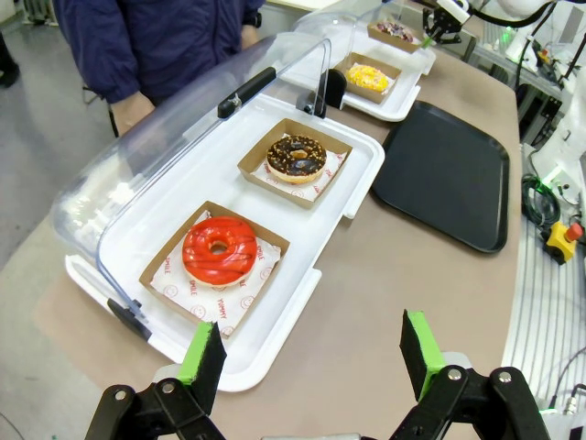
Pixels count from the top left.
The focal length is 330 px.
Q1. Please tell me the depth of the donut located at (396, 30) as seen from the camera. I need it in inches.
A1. 29.5 inches, roughly.

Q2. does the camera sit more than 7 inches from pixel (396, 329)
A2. Yes

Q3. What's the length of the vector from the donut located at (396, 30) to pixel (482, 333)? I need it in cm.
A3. It comes to 75.4 centimetres.

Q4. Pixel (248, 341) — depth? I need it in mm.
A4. Around 364 millimetres.

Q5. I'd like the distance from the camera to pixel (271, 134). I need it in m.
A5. Around 0.523 metres.

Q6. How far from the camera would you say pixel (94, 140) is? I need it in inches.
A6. 69.7 inches.

